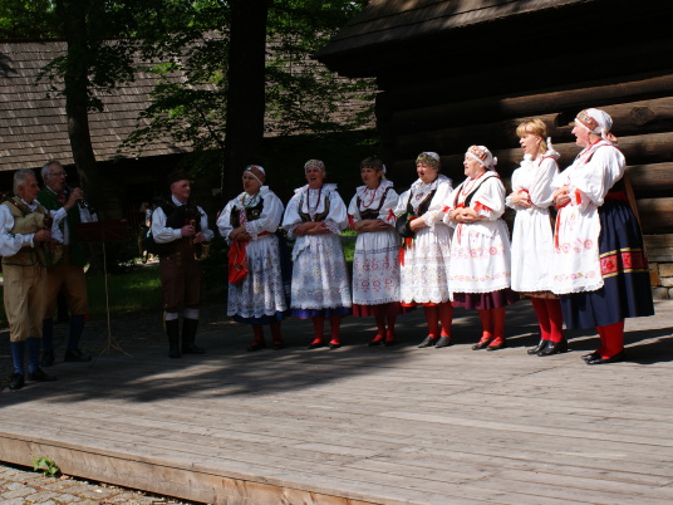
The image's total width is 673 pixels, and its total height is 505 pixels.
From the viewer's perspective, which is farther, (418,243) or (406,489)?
(418,243)

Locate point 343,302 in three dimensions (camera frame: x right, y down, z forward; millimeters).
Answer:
(61, 437, 8377)

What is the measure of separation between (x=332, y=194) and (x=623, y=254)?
295 cm

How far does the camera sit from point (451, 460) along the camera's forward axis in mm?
4419

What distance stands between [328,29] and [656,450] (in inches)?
488

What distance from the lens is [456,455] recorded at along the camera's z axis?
177 inches

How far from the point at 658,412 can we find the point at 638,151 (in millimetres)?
5081

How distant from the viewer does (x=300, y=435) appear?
5.19m

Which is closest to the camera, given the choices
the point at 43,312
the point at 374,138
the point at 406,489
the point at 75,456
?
the point at 406,489

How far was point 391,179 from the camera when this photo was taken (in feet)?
39.0

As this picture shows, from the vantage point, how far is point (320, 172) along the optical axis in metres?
8.51

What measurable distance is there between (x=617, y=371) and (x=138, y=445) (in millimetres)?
3085

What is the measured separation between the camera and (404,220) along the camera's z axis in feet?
26.1

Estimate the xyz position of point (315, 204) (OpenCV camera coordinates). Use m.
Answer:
(-0.19, -0.43, 8.49)

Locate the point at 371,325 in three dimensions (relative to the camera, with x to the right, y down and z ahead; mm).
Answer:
(360, 765, 9921)

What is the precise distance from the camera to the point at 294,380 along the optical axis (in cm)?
698

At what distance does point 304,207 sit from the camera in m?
8.53

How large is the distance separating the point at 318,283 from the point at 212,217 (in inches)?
701

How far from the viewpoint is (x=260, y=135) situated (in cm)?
1346

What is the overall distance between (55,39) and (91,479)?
25647 mm

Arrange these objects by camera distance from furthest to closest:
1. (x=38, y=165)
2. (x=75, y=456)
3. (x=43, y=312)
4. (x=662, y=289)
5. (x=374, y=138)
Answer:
(x=38, y=165) → (x=374, y=138) → (x=662, y=289) → (x=43, y=312) → (x=75, y=456)

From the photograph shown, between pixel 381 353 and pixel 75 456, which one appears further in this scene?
pixel 381 353

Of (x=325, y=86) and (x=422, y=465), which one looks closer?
(x=422, y=465)
